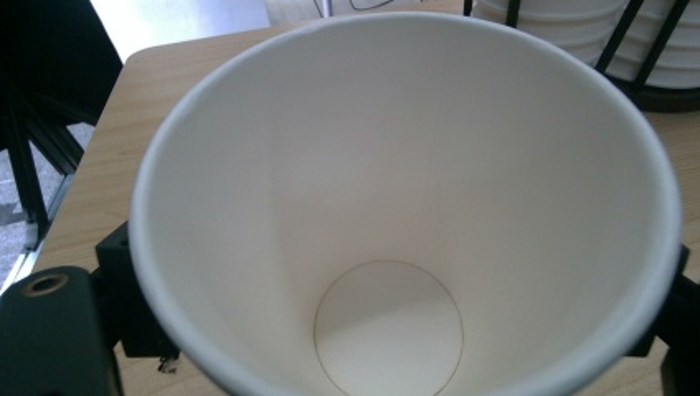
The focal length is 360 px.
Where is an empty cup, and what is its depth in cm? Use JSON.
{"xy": [388, 207], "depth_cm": 13.3}
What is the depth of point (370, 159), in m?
0.115
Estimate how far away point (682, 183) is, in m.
0.201
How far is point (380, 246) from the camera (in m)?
0.152
